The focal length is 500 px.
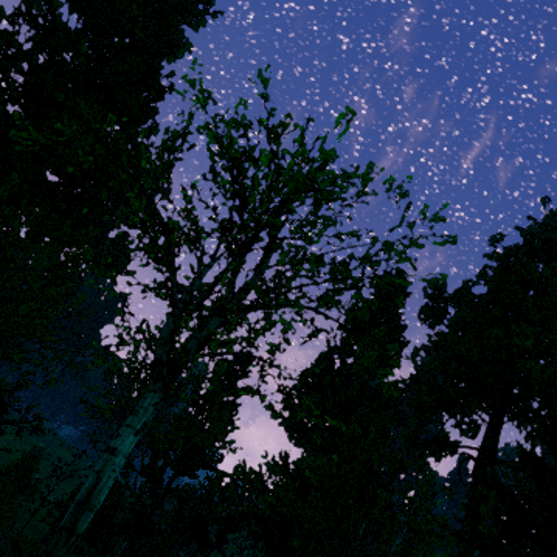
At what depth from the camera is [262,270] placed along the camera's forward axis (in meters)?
23.4

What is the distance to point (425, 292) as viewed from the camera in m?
45.7

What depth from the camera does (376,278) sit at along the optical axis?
21.5 metres

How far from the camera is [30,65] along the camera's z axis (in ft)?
103

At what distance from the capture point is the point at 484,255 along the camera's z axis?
25.0 meters

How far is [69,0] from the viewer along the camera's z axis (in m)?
36.8
